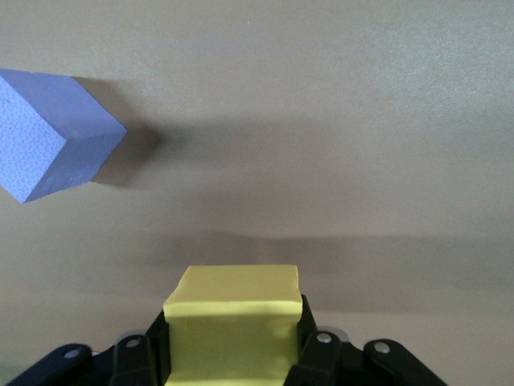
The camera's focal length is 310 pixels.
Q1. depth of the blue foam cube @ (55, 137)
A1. 183 mm

